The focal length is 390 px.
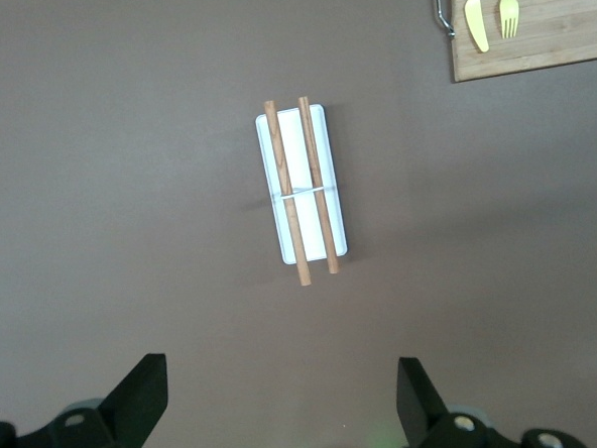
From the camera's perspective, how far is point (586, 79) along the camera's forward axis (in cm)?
58.1

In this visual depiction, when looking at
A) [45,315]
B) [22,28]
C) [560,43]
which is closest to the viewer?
[560,43]

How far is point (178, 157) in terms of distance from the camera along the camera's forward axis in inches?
24.67

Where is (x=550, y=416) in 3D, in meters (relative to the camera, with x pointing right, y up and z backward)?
(0.449, -0.343, -0.674)

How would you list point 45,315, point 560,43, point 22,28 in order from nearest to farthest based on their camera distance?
point 560,43 < point 22,28 < point 45,315

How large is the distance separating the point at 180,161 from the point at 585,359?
762 mm

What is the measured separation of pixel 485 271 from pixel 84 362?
2.337 ft

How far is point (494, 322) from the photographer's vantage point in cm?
65.0

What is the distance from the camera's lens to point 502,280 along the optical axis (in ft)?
2.091

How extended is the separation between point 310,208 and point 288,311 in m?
0.195

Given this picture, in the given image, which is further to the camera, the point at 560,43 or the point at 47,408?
the point at 47,408

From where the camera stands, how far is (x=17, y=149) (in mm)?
635

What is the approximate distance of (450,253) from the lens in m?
0.634

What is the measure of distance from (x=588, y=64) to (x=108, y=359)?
3.007 ft

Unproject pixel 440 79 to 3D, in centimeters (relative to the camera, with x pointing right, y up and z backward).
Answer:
(21.5, 22.0, -59.0)

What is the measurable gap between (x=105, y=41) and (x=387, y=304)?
1.995 feet

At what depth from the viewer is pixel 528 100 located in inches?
23.21

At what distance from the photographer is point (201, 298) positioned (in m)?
0.664

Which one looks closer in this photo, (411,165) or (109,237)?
(411,165)

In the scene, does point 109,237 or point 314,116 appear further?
point 109,237

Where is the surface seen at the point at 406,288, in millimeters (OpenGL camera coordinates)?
(181, -107, -647)

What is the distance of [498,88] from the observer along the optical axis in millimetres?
589

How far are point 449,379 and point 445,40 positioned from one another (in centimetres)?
55.6
